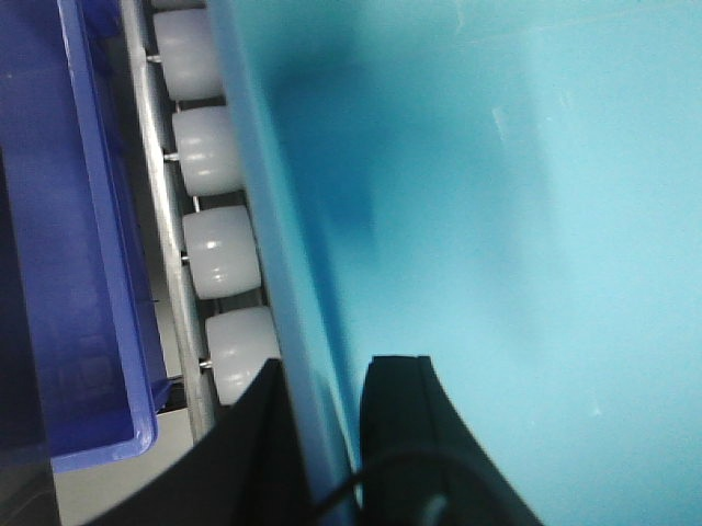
**How far does the camera sit from the dark blue bin at (77,219)? I need it in centimeters. Leave out the unit. Write unknown for anything that's not in the picture.**
62.1

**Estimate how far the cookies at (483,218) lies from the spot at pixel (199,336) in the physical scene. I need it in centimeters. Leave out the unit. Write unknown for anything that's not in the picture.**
unknown

**Depth check: which is nearer the camera, the spot at pixel (550,81) or the spot at pixel (159,492)?**
spot at pixel (159,492)

**Which of the spot at pixel (470,364) and the spot at pixel (192,482) is the camera farther from?**
spot at pixel (470,364)

